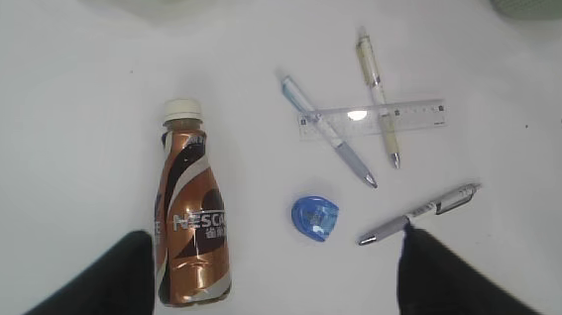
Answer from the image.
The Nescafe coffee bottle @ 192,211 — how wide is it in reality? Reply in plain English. For the Nescafe coffee bottle @ 192,211, the width is 5.3 cm.
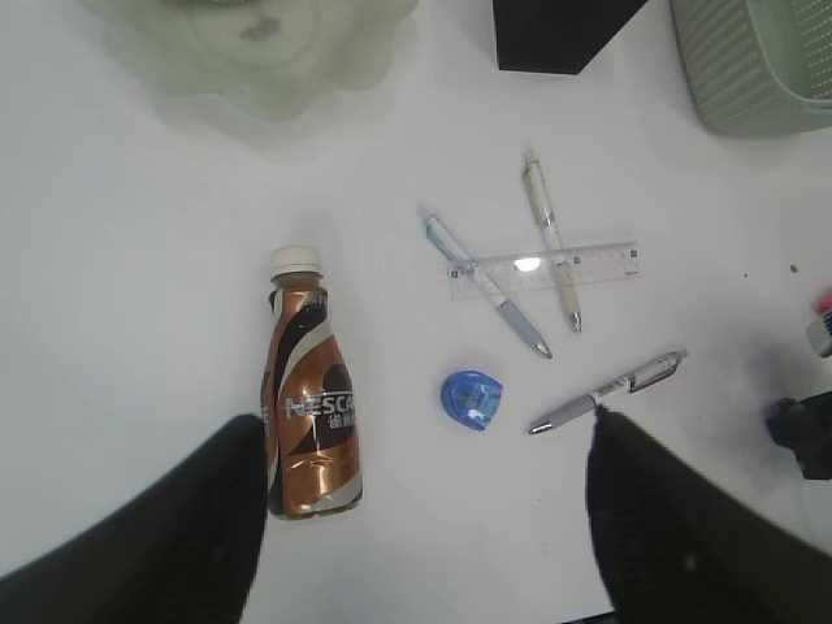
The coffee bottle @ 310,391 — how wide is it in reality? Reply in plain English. For the coffee bottle @ 310,391, the width is 5.3 cm.
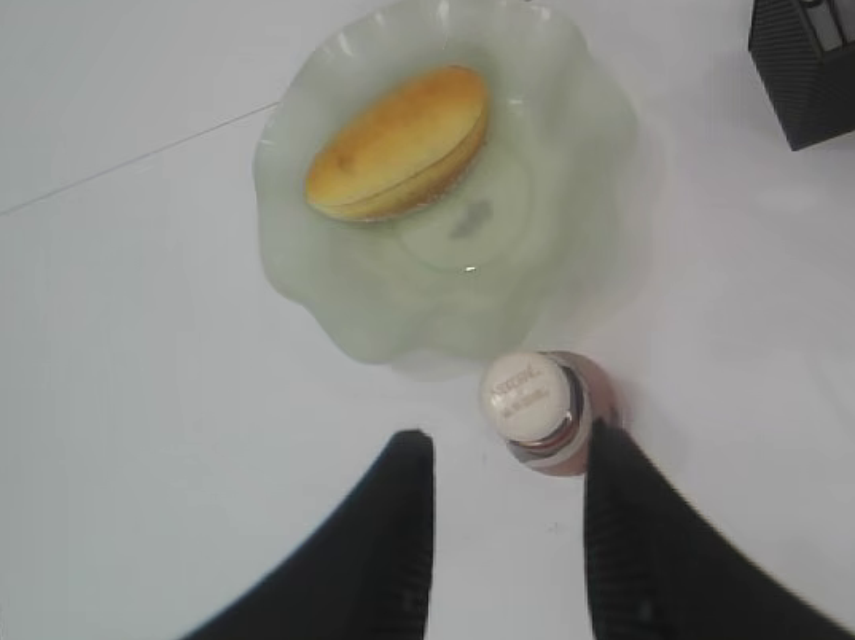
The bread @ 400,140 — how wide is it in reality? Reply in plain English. For the bread @ 400,140, the width is 6.2 cm.
